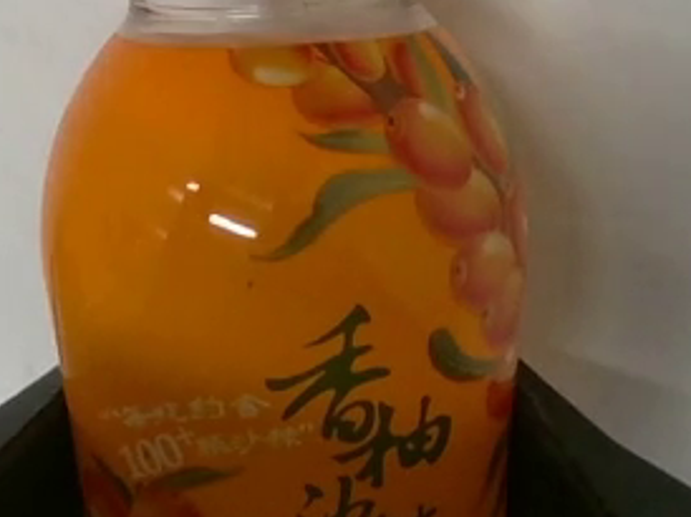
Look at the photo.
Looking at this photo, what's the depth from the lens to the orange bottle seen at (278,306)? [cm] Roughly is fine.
10 cm
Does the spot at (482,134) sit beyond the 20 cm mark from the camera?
no
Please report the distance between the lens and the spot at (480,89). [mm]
114 mm
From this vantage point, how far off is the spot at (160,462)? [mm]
106 mm
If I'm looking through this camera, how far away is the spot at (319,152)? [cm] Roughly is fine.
10 cm
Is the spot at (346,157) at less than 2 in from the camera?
no
